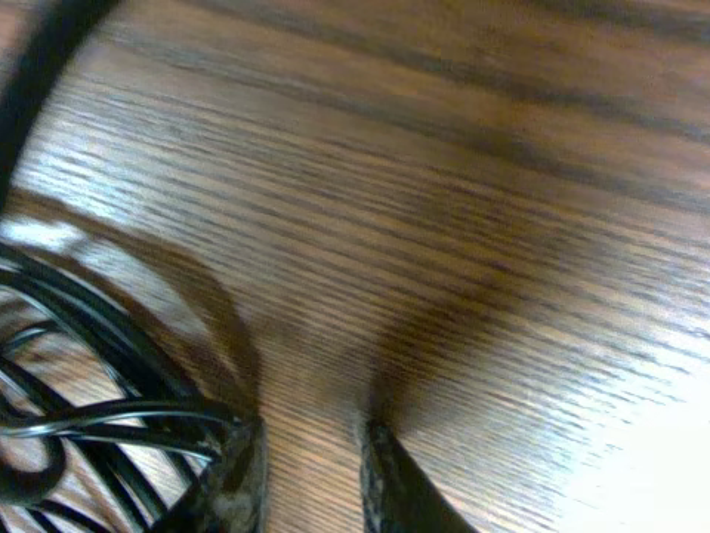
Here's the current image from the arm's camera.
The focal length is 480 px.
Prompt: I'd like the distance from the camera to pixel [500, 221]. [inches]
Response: 3 in from the camera.

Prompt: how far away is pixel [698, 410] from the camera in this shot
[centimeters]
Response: I'd say 8 cm.

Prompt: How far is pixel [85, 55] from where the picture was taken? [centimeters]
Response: That's 8 cm.

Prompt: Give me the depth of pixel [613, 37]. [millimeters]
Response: 63 mm.

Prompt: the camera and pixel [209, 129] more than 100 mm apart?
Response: No

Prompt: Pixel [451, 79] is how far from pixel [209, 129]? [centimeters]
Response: Straight line: 4 cm.

